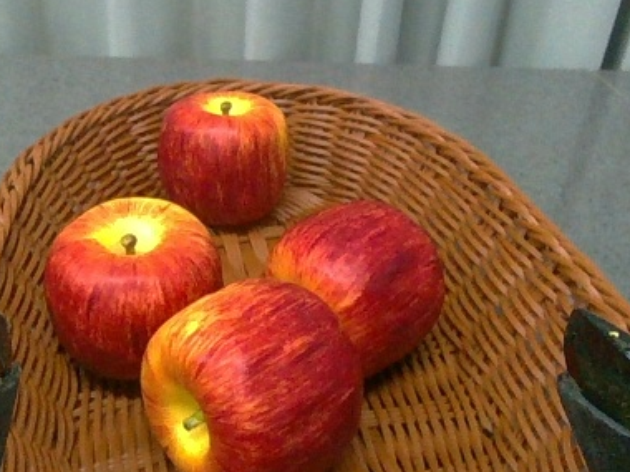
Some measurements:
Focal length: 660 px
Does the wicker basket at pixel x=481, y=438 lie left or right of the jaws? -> right
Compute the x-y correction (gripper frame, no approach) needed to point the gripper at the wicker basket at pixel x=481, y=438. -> right by 3.6 inches / down by 5.5 inches
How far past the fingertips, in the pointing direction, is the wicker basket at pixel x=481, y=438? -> about 3.5 inches
